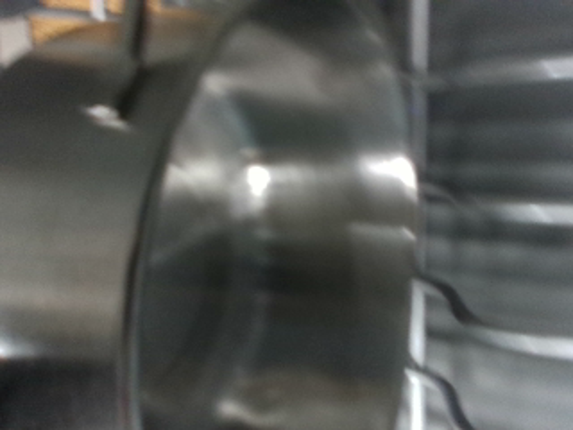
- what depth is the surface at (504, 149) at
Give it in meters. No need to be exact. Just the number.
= 0.17
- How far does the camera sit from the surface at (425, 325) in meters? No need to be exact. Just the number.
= 0.19
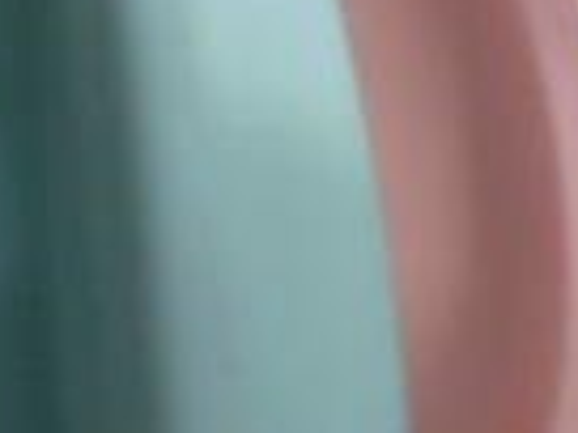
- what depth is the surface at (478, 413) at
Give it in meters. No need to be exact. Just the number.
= 0.19
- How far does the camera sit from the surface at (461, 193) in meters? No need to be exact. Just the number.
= 0.19
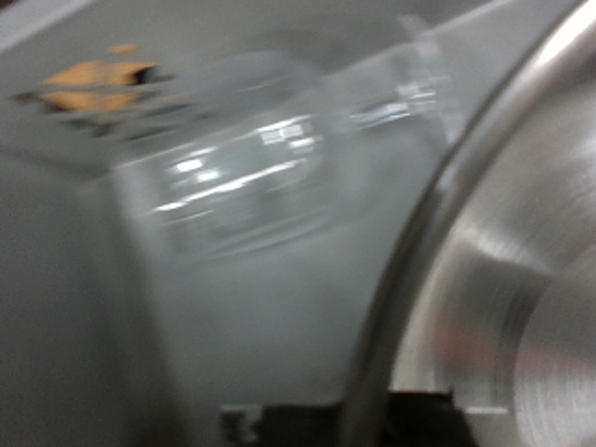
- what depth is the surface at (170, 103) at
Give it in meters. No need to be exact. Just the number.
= 0.29
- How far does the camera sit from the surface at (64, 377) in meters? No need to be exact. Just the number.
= 0.27
